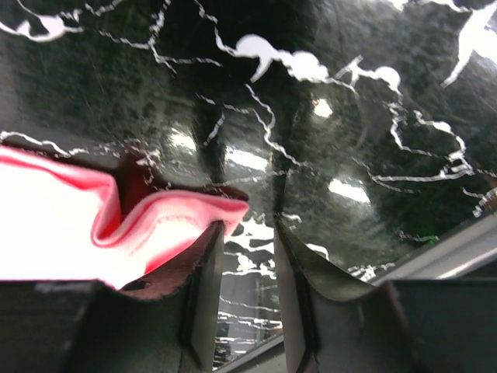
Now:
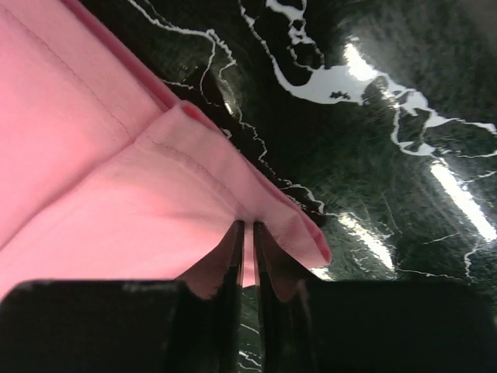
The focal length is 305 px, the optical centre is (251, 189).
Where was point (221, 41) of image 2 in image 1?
out of view
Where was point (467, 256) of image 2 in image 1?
[271, 140]
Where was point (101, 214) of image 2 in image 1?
out of view
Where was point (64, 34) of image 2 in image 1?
out of view
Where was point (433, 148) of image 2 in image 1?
[61, 18]
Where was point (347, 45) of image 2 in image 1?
out of view
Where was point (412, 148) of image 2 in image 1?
[40, 30]
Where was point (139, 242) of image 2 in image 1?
out of view
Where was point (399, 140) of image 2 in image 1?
[14, 27]
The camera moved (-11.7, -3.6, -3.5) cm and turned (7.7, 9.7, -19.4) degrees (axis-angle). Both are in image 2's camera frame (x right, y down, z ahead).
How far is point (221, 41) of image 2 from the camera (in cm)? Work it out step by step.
Match in image 1: out of view, so can't triangulate
Depth by eye ≈ 9.7 cm
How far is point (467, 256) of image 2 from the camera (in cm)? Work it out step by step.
Match in image 1: (271, 140)
Lens distortion: small
Corrected for the turn = (271, 140) rotated by (-7.7, -9.7, 19.4) degrees = (228, 181)
Parallax in x = 228 − 467 = -239 px
Pixels from centre = 228 − 251 = -23 px
Depth = (focal length × move right − pixels from centre × move ahead) ÷ parallax = (305 × (-11.7) − (-23) × (-3.5)) ÷ (-239) = (-3568.5 − 80.5) ÷ (-239) = -3649 ÷ (-239) = 15.3 cm
